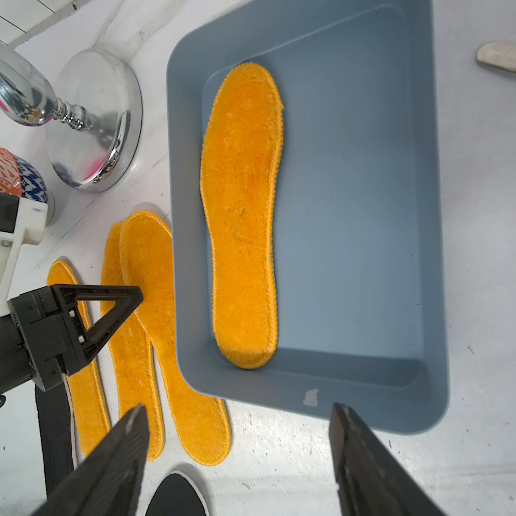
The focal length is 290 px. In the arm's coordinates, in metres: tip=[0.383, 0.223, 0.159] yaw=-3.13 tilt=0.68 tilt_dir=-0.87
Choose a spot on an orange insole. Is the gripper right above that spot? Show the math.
Orange insole: at (244, 133)
Where the gripper would land: (327, 338)
Error right in the image ≈ -0.062 m
Error up in the image ≈ 0.153 m
Image right, in the arm's axes = (cos(yaw), sin(yaw)) = (cos(-3.13), sin(-3.13)) = (-1.000, -0.012)
Image up, in the arm's axes = (-sin(yaw), cos(yaw)) = (0.012, -1.000)
Move = error right * image right + error up * image up = -0.062 * (-1.000, -0.012) + 0.153 * (0.012, -1.000) = (0.064, -0.152) m
Target = tip + move = (0.383, 0.223) + (0.064, -0.152) = (0.447, 0.071) m
Distance to move = sqrt(0.064^2 + (-0.152)^2) = 0.165 m
Lined up (within 0.02 m)? 0.165 >= 0.02, so no
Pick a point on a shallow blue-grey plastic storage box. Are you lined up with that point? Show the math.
Shallow blue-grey plastic storage box: at (347, 54)
Where the gripper would land: (327, 338)
Error right in the image ≈ 0.018 m
Error up in the image ≈ 0.196 m
Image right, in the arm's axes = (cos(yaw), sin(yaw)) = (cos(-3.13), sin(-3.13)) = (-1.000, -0.012)
Image up, in the arm's axes = (-sin(yaw), cos(yaw)) = (0.012, -1.000)
Move = error right * image right + error up * image up = 0.018 * (-1.000, -0.012) + 0.196 * (0.012, -1.000) = (-0.016, -0.196) m
Target = tip + move = (0.383, 0.223) + (-0.016, -0.196) = (0.367, 0.027) m
Distance to move = sqrt((-0.016)^2 + (-0.196)^2) = 0.197 m
Lined up (within 0.02 m)? 0.197 >= 0.02, so no
